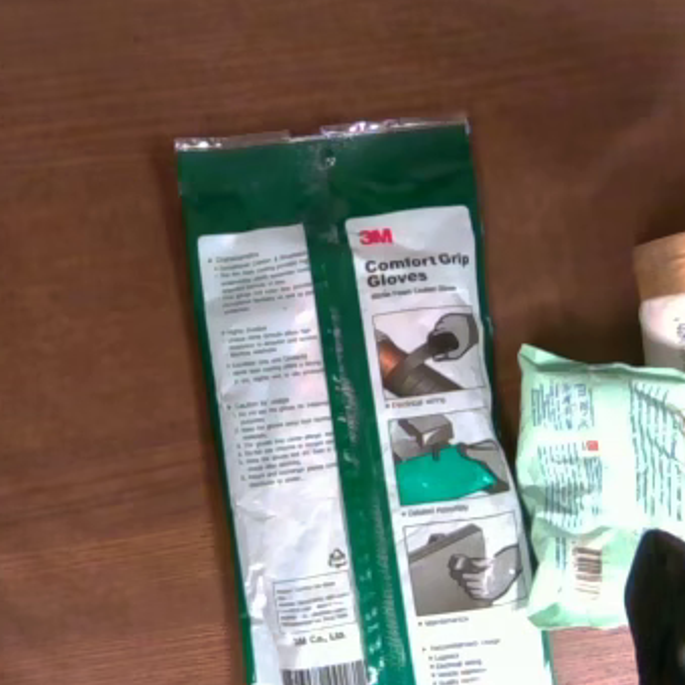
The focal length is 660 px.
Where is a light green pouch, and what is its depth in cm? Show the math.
Position in the image: (615, 449)
Endpoints: (607, 627), (616, 365)
Size in the image = √((616 - 607)² + (627 - 365)²) = 262 px
Real size ≈ 11.3 cm
Distance = focal length × real size / size in the image = 660 × 11.3 / 262 = 28.5 cm
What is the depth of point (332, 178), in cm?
30.9
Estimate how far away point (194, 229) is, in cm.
30.6
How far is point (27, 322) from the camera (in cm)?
31.0
